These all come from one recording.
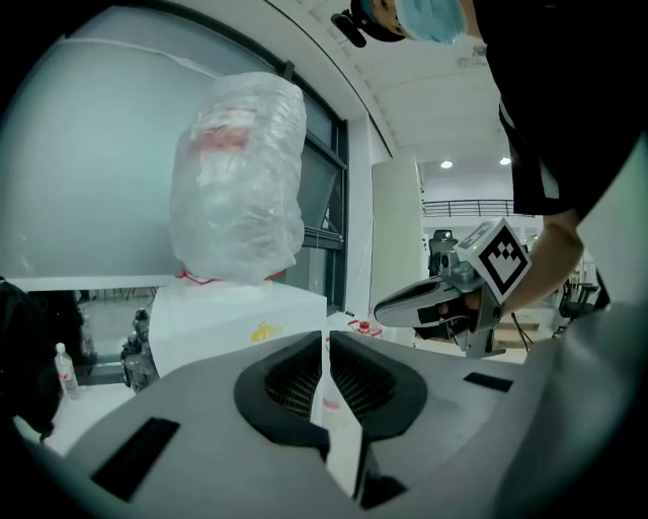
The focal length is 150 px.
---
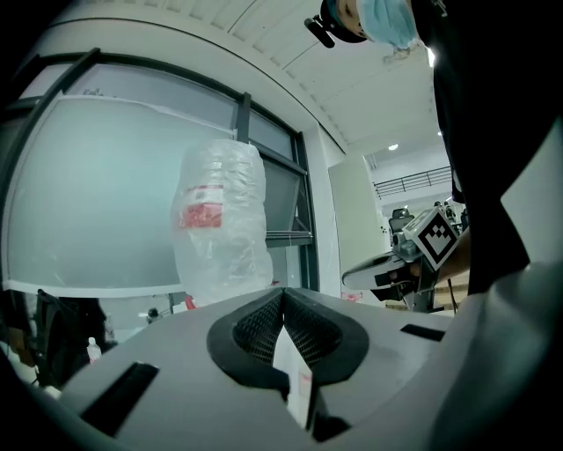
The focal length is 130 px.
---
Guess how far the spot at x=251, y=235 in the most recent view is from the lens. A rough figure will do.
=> 1 ft.
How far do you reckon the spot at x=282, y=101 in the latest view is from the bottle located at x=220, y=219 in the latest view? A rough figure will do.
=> 6 ft.
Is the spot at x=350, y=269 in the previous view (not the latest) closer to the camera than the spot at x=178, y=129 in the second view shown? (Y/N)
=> N.
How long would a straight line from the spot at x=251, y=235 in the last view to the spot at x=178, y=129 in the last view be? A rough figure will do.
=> 4 ft.
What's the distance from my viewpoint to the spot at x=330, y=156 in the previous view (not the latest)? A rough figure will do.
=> 4 ft.
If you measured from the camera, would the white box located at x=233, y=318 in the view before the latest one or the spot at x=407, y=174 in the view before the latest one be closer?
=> The white box located at x=233, y=318 in the view before the latest one.
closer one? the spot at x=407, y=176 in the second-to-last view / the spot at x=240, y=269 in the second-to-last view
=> The spot at x=240, y=269 in the second-to-last view.
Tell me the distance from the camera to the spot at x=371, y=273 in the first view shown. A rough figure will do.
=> 5 ft.
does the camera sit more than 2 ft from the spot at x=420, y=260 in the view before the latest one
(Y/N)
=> Y.
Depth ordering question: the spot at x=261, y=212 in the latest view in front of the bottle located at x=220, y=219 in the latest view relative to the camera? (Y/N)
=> N.
